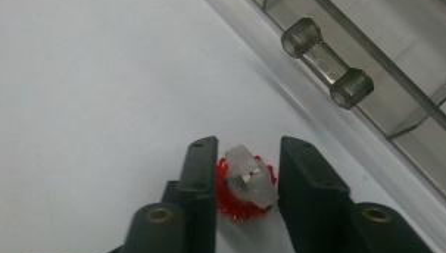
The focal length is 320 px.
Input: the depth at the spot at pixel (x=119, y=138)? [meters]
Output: 0.114 m.
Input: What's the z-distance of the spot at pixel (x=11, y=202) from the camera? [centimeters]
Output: 10.5 cm.
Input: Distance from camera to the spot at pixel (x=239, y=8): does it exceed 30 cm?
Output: No.
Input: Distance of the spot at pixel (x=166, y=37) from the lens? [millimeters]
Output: 127 mm.
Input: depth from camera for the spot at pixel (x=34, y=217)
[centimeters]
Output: 10.4 cm.
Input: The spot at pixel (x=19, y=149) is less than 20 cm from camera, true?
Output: Yes.
